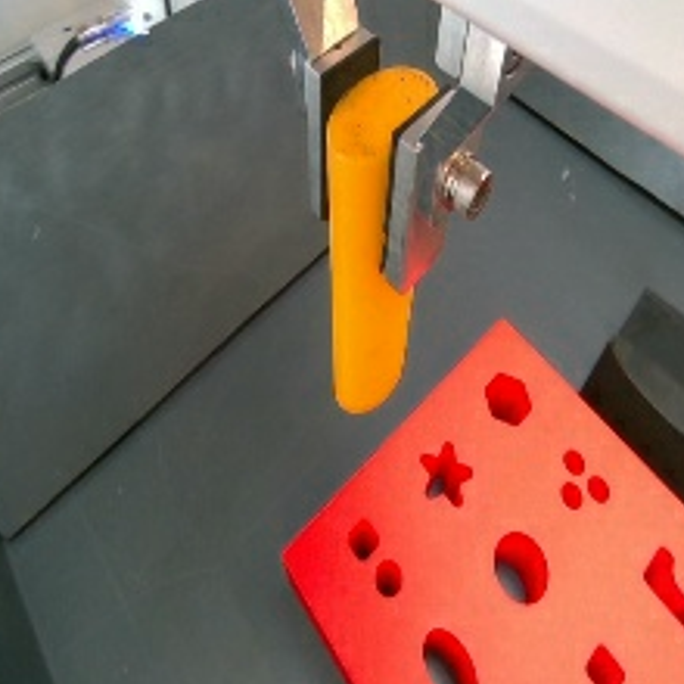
Tell me the distance between point [436, 673] and point [32, 567]. Report lengths in centimetres. Roughly is fine.
31 centimeters.

Depth to the red block seen at [545, 561], please. Report lengths in centimetres. Roughly is fine.
32 centimeters.

How far is point [390, 104] from point [418, 20] in centimetres? Roughly is fine.
49 centimeters.

